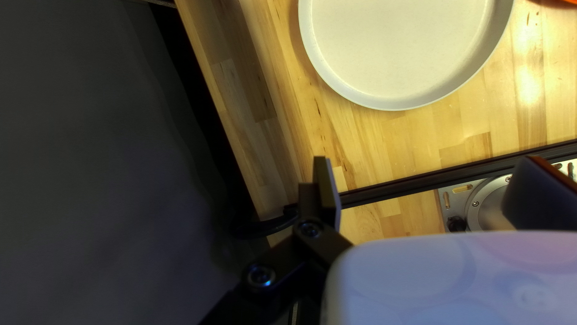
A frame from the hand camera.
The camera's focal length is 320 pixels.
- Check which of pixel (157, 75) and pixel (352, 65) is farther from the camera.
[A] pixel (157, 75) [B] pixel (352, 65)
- [A]
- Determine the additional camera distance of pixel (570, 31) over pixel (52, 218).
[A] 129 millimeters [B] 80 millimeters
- [B]
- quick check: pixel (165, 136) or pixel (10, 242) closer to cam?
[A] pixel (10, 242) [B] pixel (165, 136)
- [A]
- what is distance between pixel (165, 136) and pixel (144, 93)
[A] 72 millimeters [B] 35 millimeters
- [A]
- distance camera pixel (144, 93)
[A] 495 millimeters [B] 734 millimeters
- [A]
